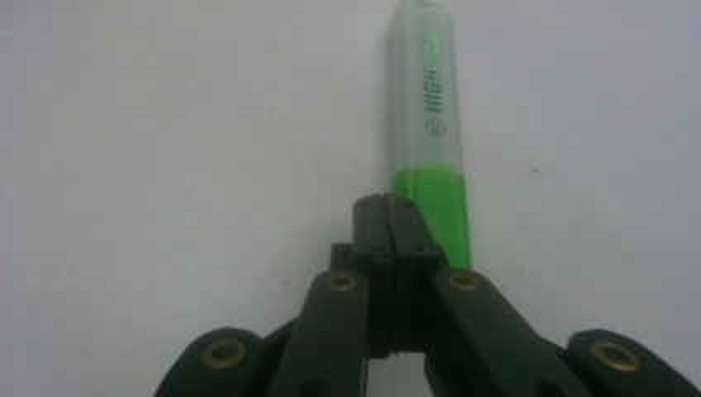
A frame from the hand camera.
Quick one: the point at (468, 325) or the point at (539, 33), which is farther out from the camera? point at (539, 33)
Quick one: the point at (379, 334) or the point at (154, 318), which is farther out from the camera? point at (154, 318)
Quick one: the point at (341, 172) or the point at (511, 78), which is farther out from the camera? point at (511, 78)
Camera distance of the point at (42, 19) (cm)? 13.4
How far would I have to move to get from the point at (154, 318) to the point at (341, 172) in a straight line (cm)? 7.3
